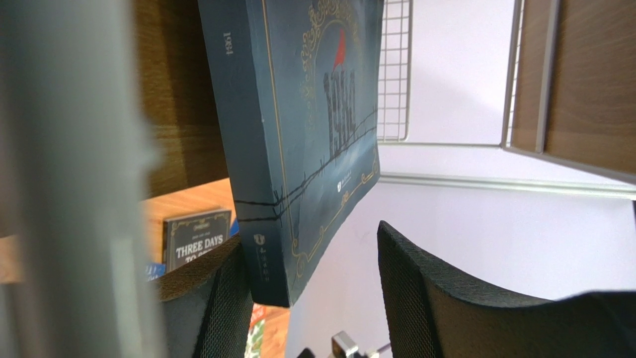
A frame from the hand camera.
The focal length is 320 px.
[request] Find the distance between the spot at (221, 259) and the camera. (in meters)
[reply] 0.095 meters, roughly.
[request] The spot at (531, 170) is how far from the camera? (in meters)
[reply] The camera is 0.902 meters from the spot at (531, 170).
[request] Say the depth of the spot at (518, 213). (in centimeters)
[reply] That's 93.8 centimeters.
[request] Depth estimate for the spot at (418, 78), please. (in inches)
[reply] Somewhere near 32.6 inches.
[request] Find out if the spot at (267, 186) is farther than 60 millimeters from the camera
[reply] yes
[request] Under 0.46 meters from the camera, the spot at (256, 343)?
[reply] no
